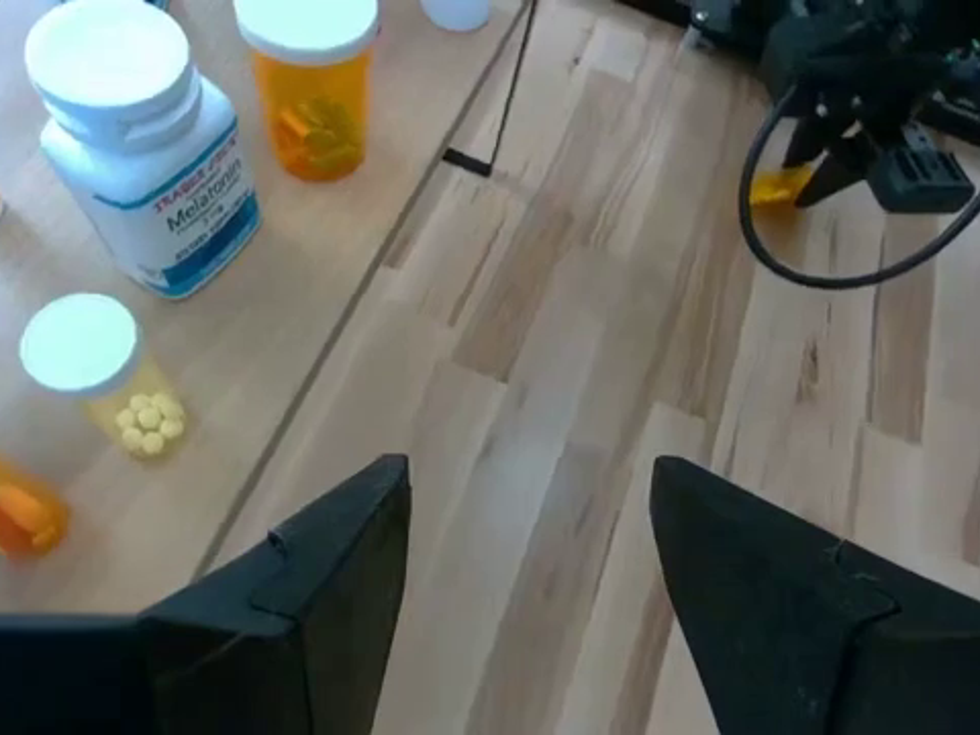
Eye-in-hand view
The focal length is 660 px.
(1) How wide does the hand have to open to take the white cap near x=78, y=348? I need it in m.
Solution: Approximately 0.028 m.
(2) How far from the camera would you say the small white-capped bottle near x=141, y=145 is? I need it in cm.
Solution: It's roughly 17.6 cm from the lens.
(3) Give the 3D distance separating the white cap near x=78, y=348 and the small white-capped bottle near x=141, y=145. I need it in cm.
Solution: I'd say 5.7 cm.
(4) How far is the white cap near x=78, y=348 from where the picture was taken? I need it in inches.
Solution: Maybe 6.3 in.
